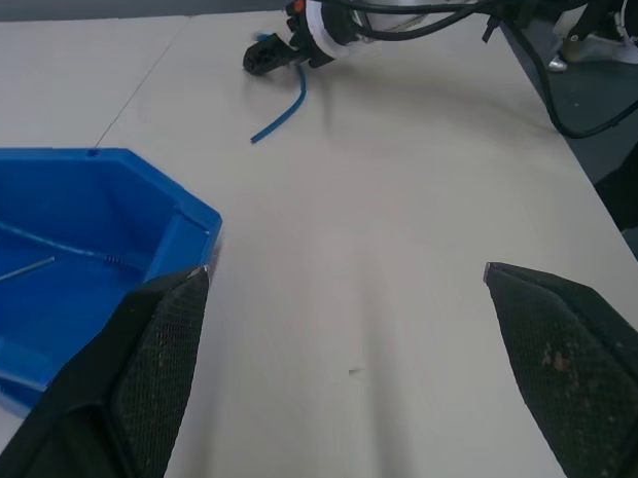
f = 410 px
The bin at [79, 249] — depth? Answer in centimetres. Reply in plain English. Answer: From the lens, the bin at [79, 249] is about 26 cm away.
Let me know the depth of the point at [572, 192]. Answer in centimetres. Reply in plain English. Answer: Measured from the camera, the point at [572, 192] is 33 cm away.
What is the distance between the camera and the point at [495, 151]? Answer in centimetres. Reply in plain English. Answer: From the lens, the point at [495, 151] is about 36 cm away.
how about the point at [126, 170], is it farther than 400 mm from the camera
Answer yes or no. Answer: No.
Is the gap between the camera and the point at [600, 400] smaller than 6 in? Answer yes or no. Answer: Yes.
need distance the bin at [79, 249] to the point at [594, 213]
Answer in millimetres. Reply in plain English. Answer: From the bin at [79, 249] to the point at [594, 213] it is 376 mm.
